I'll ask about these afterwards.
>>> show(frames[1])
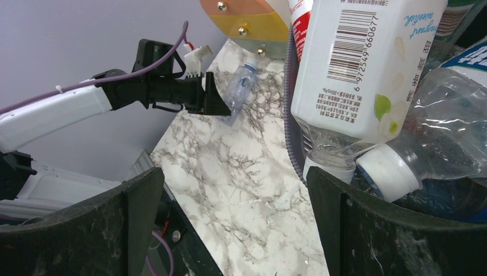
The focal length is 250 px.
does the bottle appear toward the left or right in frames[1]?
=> right
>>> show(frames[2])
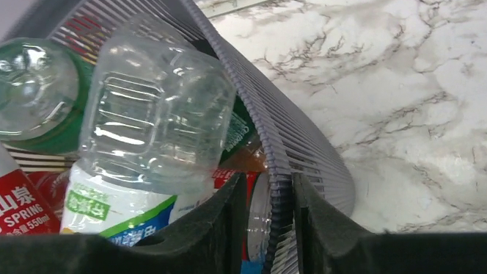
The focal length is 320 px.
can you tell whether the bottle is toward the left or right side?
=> left
